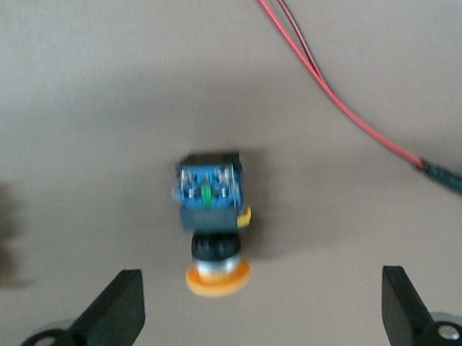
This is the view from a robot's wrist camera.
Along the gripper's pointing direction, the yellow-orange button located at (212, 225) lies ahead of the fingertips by 6.5 centimetres.
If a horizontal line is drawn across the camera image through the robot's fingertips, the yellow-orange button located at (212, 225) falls above it.
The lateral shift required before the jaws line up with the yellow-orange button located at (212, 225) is 3.4 centimetres to the left.
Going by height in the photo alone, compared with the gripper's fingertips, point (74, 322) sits lower.
